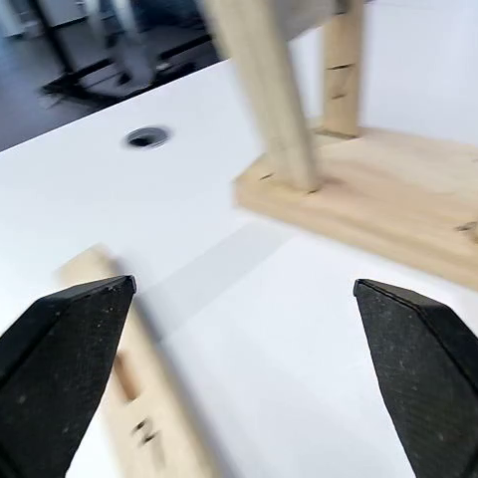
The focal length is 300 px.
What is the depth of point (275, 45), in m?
0.146
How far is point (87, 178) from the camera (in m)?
0.309
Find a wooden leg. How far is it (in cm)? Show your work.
Position in the image: (344, 29)
Opposite edges: (324, 67), (360, 68)
Apparent size = √((360 - 324)² + (68 - 67)²) = 36 px
Real size ≈ 2.7 cm
Depth = focal length × real size / apparent size = 300 × 2.7 / 36 = 22.5 cm
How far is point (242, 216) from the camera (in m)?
0.258
